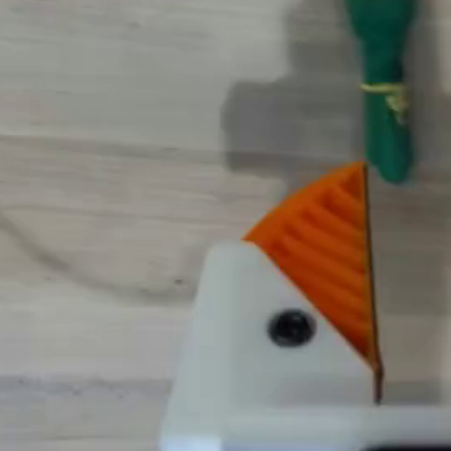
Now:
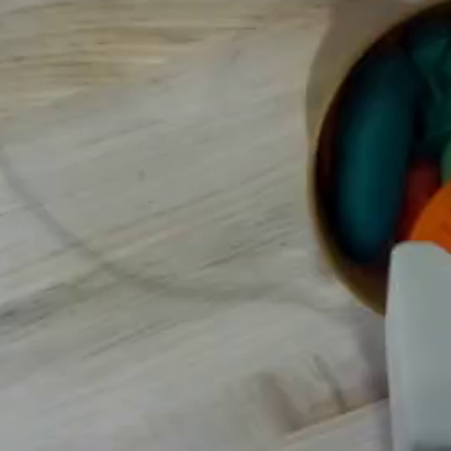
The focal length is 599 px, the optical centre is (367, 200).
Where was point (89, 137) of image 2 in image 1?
out of view
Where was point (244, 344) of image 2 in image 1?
out of view
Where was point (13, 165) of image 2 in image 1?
out of view
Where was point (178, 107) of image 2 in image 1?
out of view
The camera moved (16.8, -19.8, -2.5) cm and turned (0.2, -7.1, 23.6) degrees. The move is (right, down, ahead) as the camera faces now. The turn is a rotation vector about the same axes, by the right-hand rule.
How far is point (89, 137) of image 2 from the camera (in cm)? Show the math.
Same point in image 1: out of view, so can't triangulate
Depth ~ 31.6 cm
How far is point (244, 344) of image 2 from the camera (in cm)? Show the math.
Same point in image 1: out of view, so can't triangulate
Depth ~ 34.2 cm
